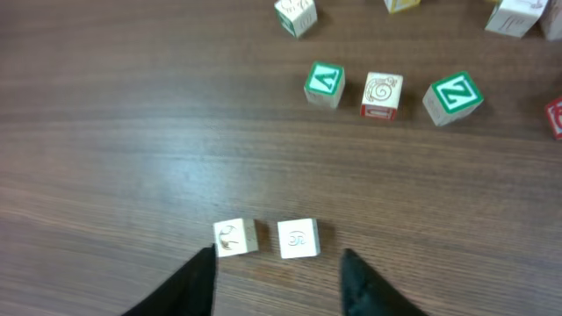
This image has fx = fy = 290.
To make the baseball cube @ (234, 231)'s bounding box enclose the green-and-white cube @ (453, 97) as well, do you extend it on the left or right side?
Right
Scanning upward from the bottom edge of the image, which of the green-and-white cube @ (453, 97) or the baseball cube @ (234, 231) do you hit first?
The baseball cube
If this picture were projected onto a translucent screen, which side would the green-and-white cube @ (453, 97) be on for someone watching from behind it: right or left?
Left
